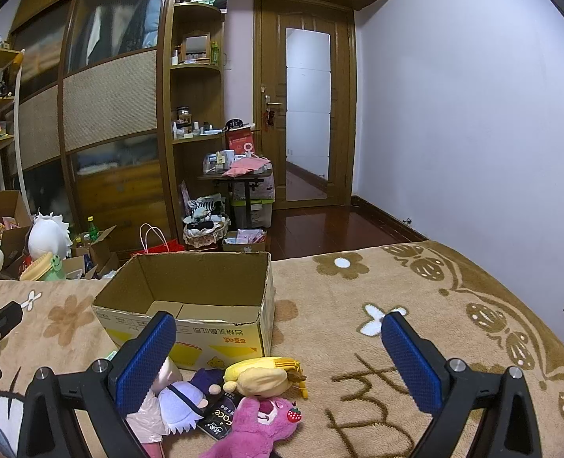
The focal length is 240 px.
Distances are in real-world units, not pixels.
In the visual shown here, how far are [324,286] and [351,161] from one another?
75.95 inches

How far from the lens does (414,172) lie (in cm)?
149.2

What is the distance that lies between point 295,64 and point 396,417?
2.212m

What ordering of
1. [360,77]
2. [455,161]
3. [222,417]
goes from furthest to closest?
1. [360,77]
2. [455,161]
3. [222,417]

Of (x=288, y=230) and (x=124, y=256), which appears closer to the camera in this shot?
(x=124, y=256)

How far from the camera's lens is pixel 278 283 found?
1.531 ft

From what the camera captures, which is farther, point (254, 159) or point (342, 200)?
point (342, 200)

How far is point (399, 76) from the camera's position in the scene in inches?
54.57

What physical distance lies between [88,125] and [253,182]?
1070 millimetres

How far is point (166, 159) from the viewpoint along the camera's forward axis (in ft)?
3.887

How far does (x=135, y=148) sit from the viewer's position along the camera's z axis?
3.976 ft

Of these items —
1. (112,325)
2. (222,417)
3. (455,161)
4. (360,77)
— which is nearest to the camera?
(222,417)

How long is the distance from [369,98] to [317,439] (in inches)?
88.17

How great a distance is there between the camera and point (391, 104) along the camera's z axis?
5.123 ft

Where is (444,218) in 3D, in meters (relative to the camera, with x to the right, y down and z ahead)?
(1.010, -0.081, 1.273)

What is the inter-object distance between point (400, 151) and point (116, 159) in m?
1.922

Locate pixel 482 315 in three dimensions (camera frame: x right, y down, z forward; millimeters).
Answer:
(380, 155, 320)

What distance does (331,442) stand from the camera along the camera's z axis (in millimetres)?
187

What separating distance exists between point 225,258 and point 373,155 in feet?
6.303

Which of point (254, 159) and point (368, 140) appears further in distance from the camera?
point (368, 140)

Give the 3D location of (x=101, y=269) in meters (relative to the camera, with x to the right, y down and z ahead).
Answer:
(-0.901, 0.189, 0.962)

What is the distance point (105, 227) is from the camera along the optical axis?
50.98 inches

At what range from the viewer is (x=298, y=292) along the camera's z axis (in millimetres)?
437
